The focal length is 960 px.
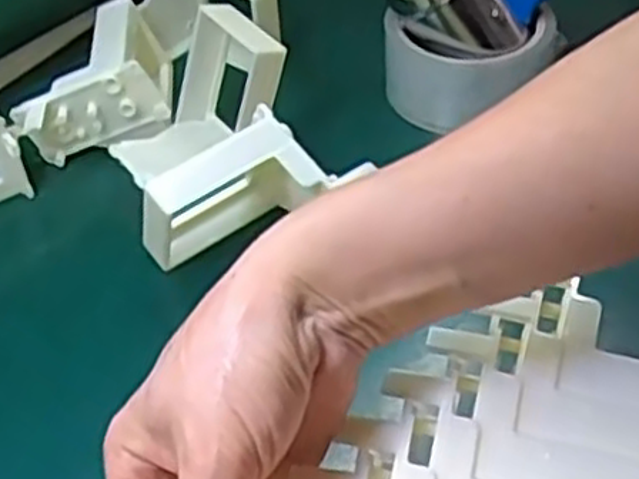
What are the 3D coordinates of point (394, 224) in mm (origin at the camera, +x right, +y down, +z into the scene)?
(23, -5, 302)

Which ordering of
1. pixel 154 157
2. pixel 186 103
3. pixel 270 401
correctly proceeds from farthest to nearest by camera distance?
pixel 186 103
pixel 154 157
pixel 270 401

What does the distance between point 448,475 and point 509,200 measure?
0.095m

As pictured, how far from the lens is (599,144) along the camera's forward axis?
0.933 feet

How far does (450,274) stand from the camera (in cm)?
30.5

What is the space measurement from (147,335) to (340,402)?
0.169m

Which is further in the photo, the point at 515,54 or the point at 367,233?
the point at 515,54

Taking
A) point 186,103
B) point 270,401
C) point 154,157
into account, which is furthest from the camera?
point 186,103

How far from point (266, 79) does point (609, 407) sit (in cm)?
23.4

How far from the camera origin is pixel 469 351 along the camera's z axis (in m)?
0.359

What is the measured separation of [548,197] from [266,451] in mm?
113

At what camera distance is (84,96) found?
20.19 inches

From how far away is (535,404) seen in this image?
342 mm

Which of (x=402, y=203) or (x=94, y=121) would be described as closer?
(x=402, y=203)

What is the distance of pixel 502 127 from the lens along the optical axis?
0.299 m

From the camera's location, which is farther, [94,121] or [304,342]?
[94,121]

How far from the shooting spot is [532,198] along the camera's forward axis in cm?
29.3

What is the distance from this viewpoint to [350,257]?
302 mm

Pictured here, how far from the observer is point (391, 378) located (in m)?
0.350

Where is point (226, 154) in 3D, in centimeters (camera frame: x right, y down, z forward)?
(-4.4, -4.0, 44.8)

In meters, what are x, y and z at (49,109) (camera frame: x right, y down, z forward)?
(-0.147, -0.071, 0.517)

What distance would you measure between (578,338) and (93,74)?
292 millimetres

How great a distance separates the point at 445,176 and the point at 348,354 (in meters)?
0.065
